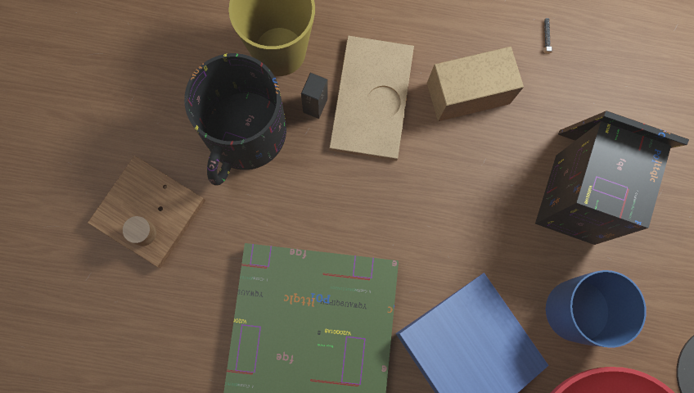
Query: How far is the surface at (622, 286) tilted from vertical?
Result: approx. 1 degree
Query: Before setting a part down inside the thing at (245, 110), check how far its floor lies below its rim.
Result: approx. 10.3 centimetres
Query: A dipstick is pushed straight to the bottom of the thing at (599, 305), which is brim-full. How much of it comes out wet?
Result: approx. 7.9 centimetres
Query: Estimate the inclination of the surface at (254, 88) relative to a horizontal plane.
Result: approx. 90 degrees
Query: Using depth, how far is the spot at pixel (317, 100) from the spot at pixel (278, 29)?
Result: approx. 12.7 centimetres
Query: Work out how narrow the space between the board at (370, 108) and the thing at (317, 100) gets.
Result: approx. 1.1 centimetres
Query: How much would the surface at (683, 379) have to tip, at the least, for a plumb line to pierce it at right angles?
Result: approx. 1 degree
